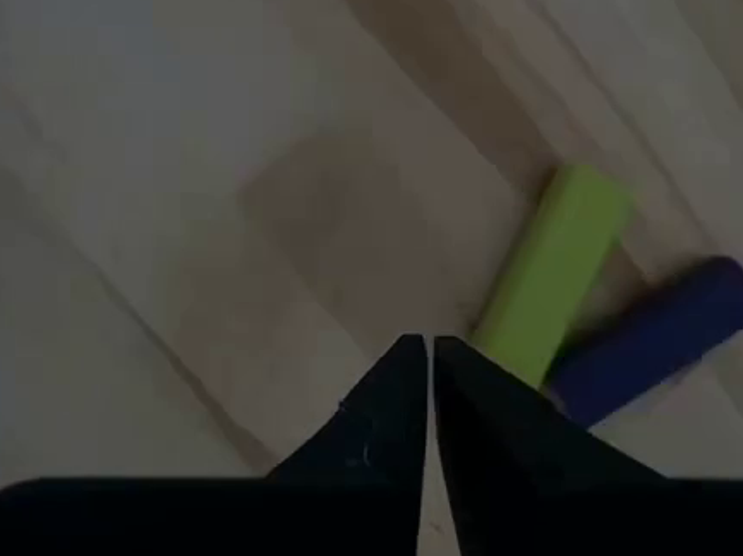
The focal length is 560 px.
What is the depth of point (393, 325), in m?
0.18
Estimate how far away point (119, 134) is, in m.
0.17
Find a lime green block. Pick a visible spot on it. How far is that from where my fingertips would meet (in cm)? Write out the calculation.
Where the fingertips would meet: at (432, 352), depth ~ 10.9 cm
Lime green block: at (584, 210), depth ~ 16.8 cm
Forward = object depth - fingertip depth = 16.8 - 10.9 = 5.9 cm
Right of the fingertips ~ 5.2 cm
Down from the fingertips ~ -3.3 cm
Distance = sqrt(forward**2 + right**2 + down**2) = sqrt(5.9**2 + 5.2**2 + (-3.3)**2) = 8.5 cm
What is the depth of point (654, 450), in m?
0.20
